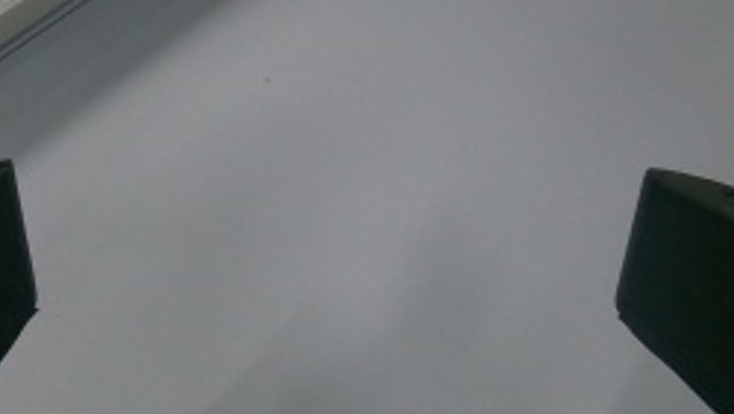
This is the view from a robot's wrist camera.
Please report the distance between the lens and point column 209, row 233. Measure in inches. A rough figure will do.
7 inches.
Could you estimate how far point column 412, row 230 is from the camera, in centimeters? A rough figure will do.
17 centimeters.
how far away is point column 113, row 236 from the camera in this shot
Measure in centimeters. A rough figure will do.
16 centimeters.
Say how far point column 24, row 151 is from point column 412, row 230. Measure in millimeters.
116 millimeters.
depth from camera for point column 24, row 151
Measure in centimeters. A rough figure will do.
18 centimeters.
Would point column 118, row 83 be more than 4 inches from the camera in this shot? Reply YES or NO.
YES.
